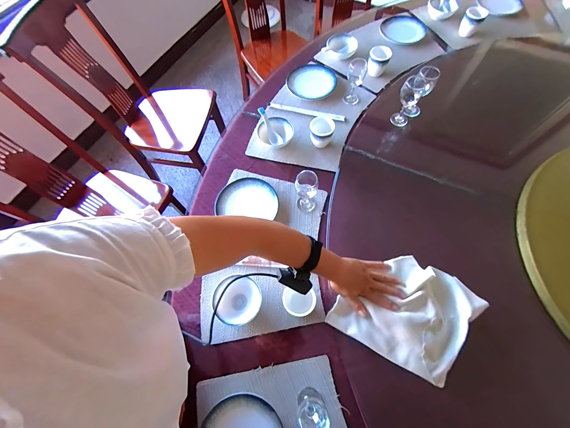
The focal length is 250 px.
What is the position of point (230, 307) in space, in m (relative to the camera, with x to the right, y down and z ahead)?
(-0.131, 0.225, 0.612)

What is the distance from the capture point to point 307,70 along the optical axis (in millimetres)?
945

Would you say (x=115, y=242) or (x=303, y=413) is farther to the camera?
(x=303, y=413)

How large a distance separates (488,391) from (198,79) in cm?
241.4

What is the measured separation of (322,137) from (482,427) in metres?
0.760

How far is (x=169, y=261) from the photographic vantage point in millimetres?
273

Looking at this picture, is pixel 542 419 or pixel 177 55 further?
pixel 177 55

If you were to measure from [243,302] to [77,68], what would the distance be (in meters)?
1.267

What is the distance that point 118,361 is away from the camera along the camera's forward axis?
221 millimetres

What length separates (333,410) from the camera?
52.9 centimetres

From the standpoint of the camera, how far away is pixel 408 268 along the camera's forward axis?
61.0cm

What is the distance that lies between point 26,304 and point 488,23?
1.463m

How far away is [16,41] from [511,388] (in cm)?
171.1

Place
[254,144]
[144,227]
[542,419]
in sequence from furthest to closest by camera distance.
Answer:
[254,144] > [542,419] > [144,227]

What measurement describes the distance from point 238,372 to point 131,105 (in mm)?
1398

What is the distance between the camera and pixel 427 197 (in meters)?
0.818

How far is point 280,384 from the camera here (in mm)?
554

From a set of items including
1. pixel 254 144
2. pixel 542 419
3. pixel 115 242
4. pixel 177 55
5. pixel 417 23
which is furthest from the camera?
pixel 177 55

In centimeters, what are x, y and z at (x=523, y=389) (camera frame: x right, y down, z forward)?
(49.4, 36.3, 52.3)

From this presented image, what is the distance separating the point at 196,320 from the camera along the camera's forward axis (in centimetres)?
63.1

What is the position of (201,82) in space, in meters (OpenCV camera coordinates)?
(-0.680, -1.076, 2.069)

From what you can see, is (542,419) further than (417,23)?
No

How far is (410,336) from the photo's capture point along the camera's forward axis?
0.532m
